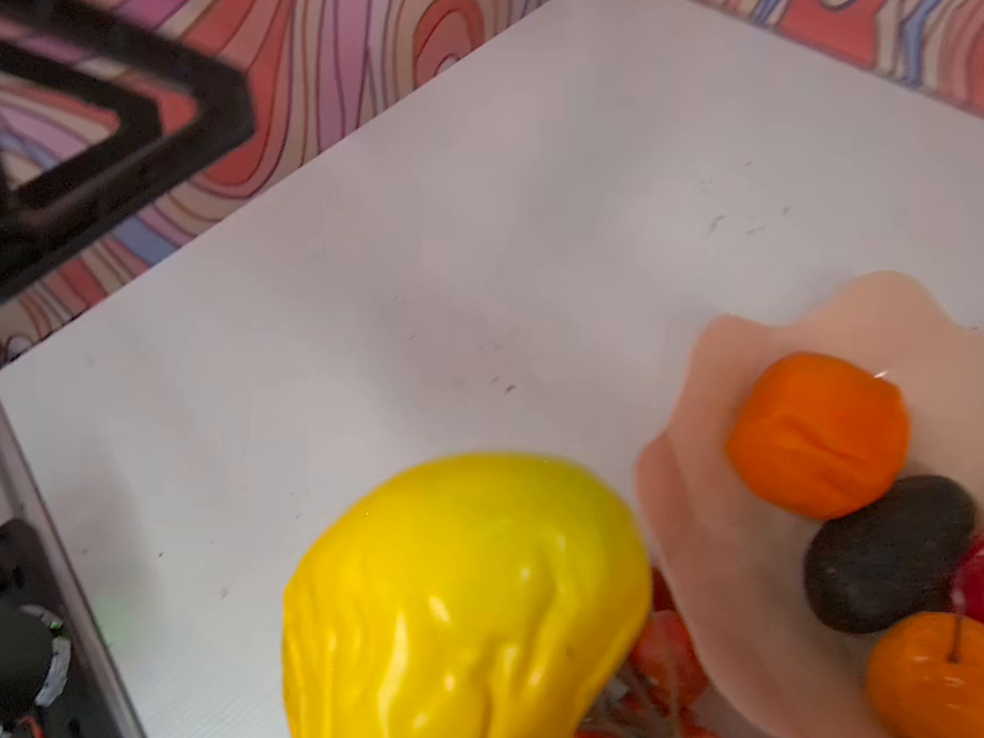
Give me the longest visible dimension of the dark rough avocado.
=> Looks like 3.4 inches.
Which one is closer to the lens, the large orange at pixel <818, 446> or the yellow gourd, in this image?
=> I'd say the yellow gourd.
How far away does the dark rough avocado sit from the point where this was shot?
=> Roughly 10.8 inches.
